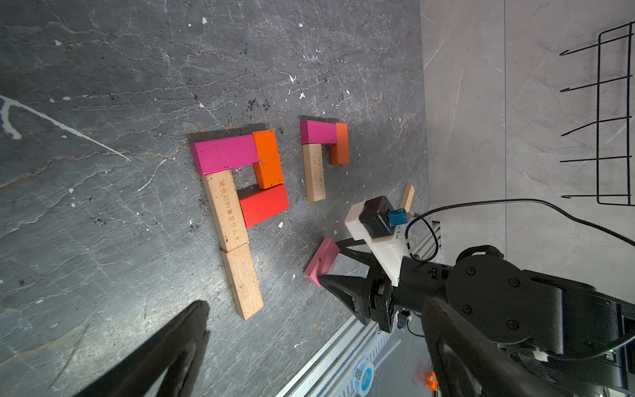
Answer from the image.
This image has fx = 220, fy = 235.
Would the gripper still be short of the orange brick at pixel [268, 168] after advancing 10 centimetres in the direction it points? Yep.
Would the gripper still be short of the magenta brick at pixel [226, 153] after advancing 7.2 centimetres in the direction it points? Yep.
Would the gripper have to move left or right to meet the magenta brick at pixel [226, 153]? left
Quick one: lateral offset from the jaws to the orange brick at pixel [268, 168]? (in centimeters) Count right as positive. -5.4
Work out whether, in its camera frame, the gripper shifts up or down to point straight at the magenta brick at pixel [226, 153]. up
